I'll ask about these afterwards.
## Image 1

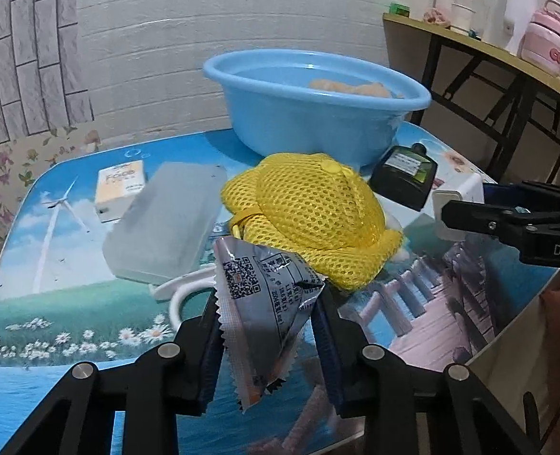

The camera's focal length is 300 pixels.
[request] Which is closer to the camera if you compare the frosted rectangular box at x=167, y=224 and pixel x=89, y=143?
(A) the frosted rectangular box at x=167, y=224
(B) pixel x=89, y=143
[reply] A
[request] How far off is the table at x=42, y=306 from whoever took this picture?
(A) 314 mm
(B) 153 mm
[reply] B
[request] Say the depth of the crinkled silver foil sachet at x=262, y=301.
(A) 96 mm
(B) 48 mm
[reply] A
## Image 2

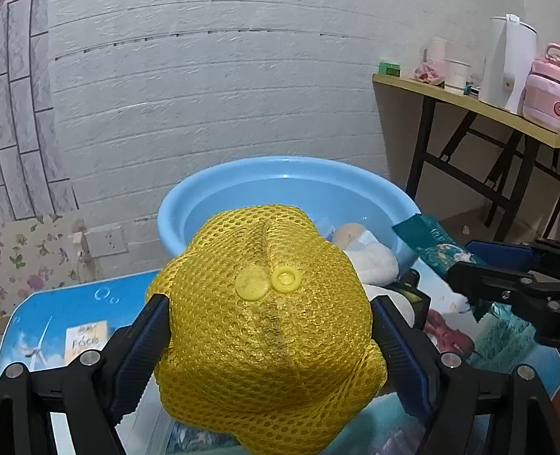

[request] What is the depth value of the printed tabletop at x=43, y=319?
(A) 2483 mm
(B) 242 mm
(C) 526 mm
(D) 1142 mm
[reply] B
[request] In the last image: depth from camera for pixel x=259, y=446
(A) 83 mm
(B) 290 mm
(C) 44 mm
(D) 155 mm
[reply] A
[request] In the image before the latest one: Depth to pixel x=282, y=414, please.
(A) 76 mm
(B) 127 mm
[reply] B
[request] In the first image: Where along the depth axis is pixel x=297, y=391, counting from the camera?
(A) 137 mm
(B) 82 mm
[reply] A
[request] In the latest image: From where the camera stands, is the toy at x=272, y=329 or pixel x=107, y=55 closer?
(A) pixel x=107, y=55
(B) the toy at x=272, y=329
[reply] B
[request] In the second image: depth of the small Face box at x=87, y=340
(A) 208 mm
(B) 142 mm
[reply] A
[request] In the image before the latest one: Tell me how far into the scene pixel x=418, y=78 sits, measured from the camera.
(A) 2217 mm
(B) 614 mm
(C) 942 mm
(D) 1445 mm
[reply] C
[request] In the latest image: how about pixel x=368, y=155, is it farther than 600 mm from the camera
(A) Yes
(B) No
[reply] A
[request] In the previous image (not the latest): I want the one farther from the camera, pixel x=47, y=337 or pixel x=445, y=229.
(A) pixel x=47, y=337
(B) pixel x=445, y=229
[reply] B
